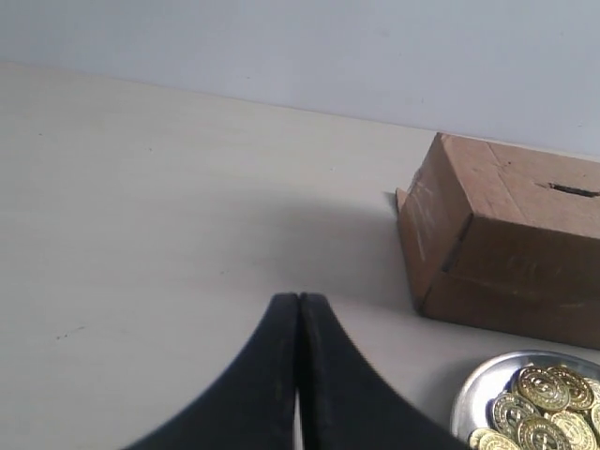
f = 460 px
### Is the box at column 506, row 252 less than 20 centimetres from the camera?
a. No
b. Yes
a

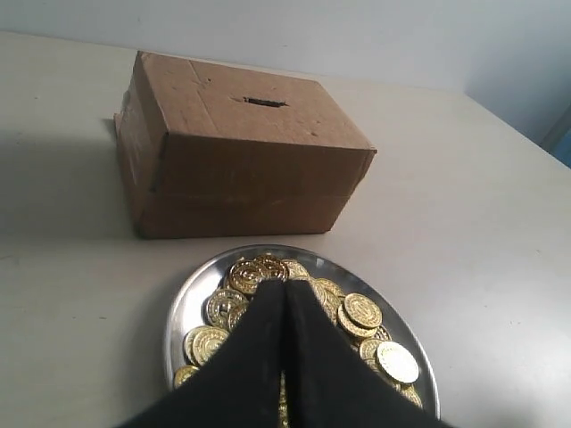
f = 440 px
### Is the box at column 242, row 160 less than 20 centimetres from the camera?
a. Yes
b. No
b

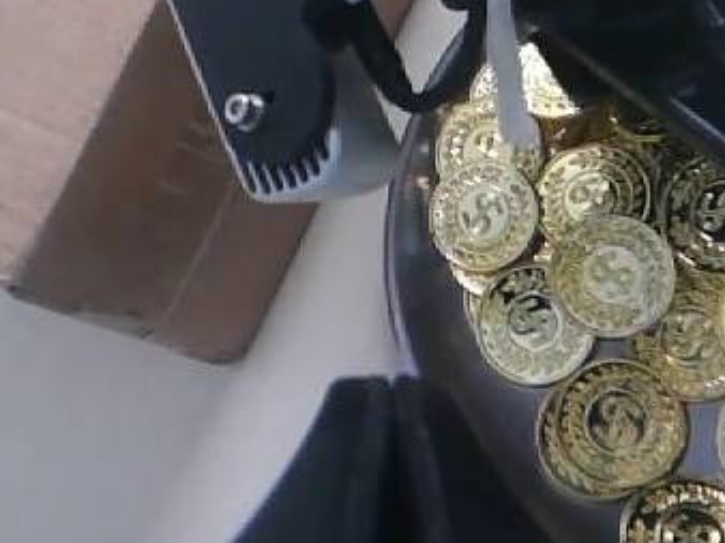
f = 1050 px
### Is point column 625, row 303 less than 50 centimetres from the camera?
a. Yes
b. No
a

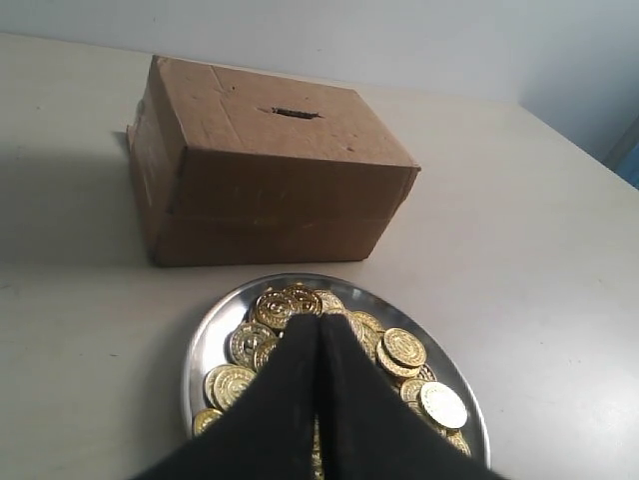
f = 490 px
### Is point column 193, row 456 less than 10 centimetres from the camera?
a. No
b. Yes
b

